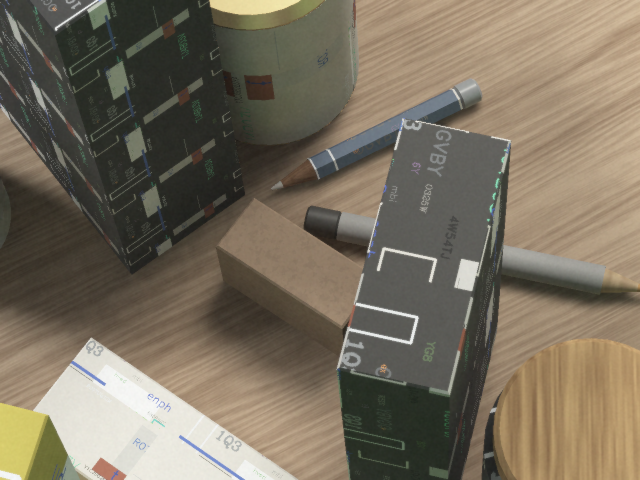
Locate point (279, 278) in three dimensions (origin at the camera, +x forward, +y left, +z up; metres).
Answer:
(0.895, 0.016, -0.015)

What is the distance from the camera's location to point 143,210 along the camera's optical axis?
0.896 meters

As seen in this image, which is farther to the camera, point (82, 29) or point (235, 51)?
point (235, 51)

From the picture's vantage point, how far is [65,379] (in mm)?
886

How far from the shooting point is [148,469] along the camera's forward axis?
0.871 m

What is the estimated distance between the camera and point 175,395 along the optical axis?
34.73 inches

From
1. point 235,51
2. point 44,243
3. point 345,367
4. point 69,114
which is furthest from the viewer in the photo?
point 44,243

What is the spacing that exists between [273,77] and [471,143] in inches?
6.25

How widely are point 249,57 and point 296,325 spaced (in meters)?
0.112

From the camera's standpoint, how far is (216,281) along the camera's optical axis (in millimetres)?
936

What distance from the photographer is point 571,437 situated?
0.758 meters

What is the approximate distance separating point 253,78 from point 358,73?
84mm

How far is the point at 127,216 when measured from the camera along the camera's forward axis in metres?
0.891

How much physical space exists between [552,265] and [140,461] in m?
0.181

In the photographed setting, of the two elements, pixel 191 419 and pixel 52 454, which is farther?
pixel 191 419

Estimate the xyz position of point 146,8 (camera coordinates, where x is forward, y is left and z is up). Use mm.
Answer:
(771, 58, 77)

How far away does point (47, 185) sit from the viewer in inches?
37.61
